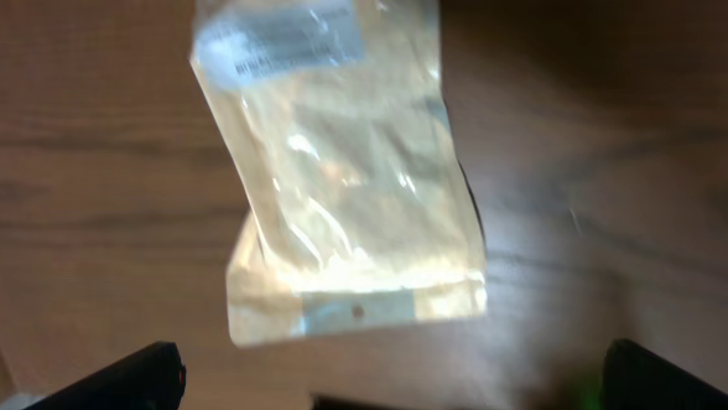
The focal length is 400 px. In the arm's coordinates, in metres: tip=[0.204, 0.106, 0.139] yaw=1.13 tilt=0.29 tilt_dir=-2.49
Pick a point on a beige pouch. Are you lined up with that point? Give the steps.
Beige pouch: at (359, 255)
Going straight down, the gripper lands at: (434, 211)
Offset right in the image ≈ -0.039 m
Offset up in the image ≈ -0.026 m
Image right, in the arm's axes = (cos(yaw), sin(yaw)) = (cos(1.13), sin(1.13)) = (0.427, 0.904)
Image up, in the arm's axes = (-sin(yaw), cos(yaw)) = (-0.904, 0.427)
Move = offset right × image right + offset up × image up = -0.039 × (0.427, 0.904) + (-0.026) × (-0.904, 0.427) = (0.007, -0.046) m
Target = tip + move = (0.204, 0.106) + (0.007, -0.046) = (0.211, 0.060) m
Length of the move = √(0.007² + (-0.046)²) = 0.047 m
Lined up (within 0.02 m)? 0.047 ≥ 0.02, so no
